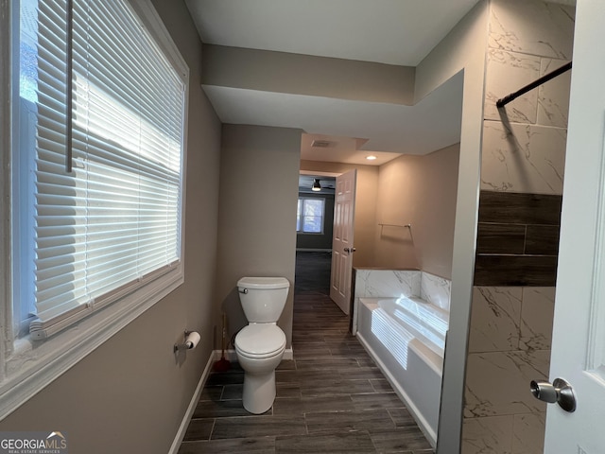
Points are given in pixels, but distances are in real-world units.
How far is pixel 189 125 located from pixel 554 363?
1787 millimetres

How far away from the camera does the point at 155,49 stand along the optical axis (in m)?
1.01

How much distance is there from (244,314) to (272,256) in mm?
592

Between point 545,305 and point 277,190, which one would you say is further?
point 277,190

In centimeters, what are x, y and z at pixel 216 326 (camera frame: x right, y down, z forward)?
(-80, 92, 235)

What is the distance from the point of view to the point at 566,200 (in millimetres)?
635

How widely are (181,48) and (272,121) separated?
0.97m

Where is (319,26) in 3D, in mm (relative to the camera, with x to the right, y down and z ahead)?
(97, -1107, 1413)

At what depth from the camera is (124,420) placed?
898 millimetres

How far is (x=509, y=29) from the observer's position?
46.3 inches

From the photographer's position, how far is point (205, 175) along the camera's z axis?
183cm

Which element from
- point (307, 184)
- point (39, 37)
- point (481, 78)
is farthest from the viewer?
point (307, 184)

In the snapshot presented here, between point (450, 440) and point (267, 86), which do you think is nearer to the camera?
point (450, 440)

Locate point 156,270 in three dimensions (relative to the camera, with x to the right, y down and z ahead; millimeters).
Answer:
(-624, 184, 1091)

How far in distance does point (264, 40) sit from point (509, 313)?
2.00 m

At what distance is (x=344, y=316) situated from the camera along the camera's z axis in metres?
3.53

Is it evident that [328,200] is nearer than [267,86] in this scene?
No

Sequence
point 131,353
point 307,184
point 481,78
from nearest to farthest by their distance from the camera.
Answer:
1. point 131,353
2. point 481,78
3. point 307,184

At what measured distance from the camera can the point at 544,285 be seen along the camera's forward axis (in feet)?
4.14

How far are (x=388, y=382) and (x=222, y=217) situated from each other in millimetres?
1998

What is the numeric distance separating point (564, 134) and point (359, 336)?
7.88 ft

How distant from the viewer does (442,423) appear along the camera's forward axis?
1348 millimetres

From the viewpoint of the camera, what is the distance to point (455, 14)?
1285 mm
